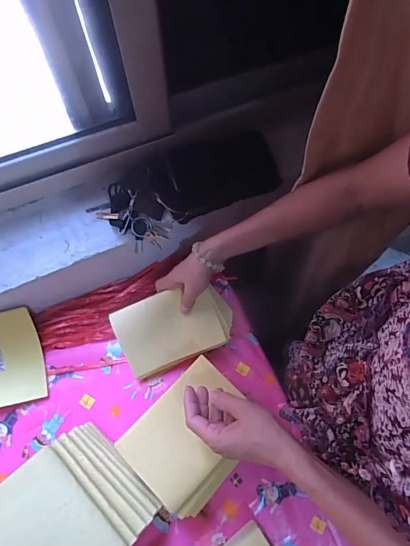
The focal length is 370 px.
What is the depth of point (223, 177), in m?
0.56
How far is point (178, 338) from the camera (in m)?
0.59
